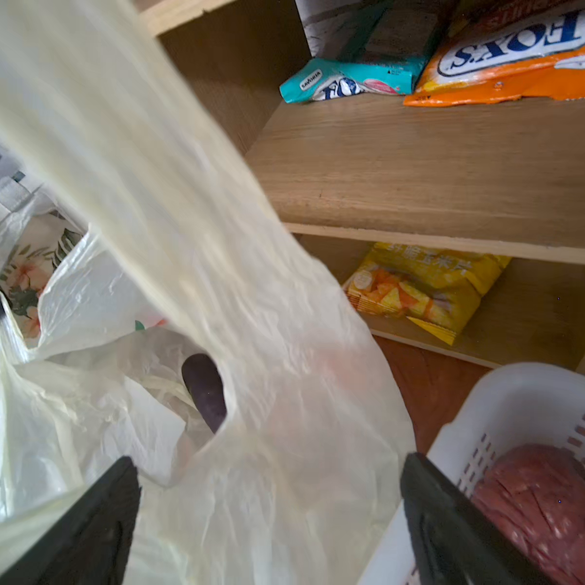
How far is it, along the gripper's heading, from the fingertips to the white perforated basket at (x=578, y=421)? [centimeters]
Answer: Around 7.5 centimeters
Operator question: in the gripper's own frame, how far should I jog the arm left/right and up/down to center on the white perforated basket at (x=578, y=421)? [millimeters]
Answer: Right: 184 millimeters; down: 66 millimeters
